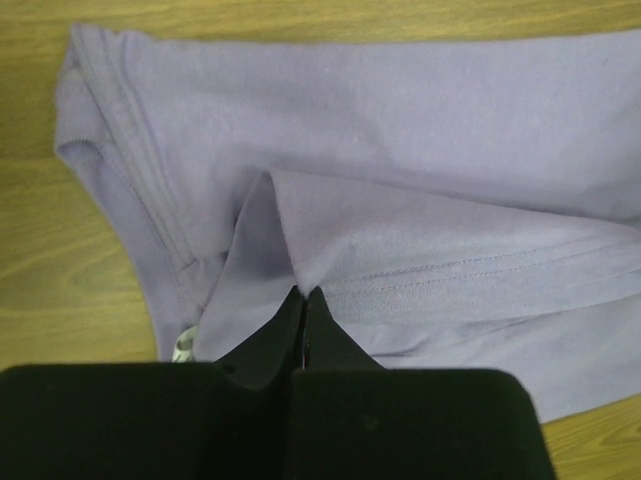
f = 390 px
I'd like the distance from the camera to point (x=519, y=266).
about 19.3 cm
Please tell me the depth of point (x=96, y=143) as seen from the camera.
about 14.7 cm
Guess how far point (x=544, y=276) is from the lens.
about 20.1 cm
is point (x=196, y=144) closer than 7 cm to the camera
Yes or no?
no
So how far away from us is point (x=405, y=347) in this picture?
about 21.2 cm
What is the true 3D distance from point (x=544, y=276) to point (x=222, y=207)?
about 16.4 cm
